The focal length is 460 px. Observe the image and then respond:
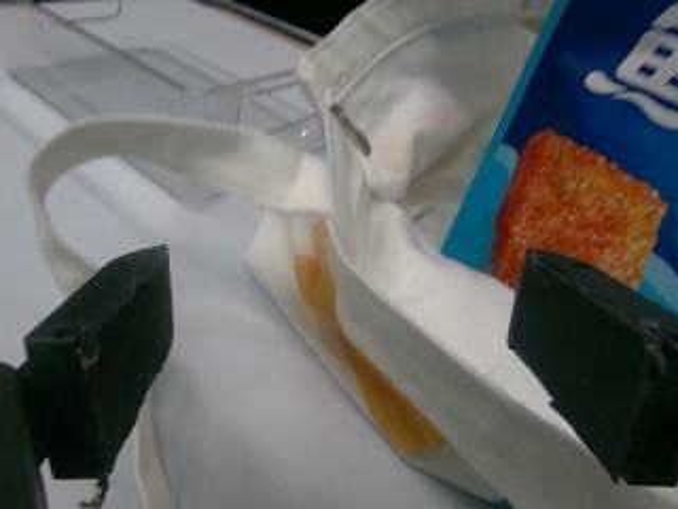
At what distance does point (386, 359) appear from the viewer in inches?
5.67

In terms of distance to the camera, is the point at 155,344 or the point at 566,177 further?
the point at 566,177

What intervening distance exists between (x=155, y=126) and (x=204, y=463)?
127mm

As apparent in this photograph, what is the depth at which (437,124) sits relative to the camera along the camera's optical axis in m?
0.291

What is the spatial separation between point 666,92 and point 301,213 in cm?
14.4

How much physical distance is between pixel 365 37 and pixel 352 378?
18.4cm

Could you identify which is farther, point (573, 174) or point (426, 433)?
point (573, 174)

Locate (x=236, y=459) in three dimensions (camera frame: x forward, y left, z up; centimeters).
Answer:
(17.8, 4.1, -8.1)

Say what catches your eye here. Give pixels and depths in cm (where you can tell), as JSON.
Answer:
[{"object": "bag", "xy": [420, 308]}, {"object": "packet", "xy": [630, 136], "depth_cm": 19.0}]

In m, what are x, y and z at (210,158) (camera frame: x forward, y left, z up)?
(0.153, 0.044, 0.033)

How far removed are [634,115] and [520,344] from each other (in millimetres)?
139

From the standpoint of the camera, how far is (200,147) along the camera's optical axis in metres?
0.151

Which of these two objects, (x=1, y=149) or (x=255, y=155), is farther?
(x=1, y=149)

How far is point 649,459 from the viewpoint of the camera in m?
0.072

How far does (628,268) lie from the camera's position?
197mm

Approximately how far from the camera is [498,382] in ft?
0.551

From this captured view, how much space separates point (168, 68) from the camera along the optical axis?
0.453 metres

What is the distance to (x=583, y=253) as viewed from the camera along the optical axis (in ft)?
0.685
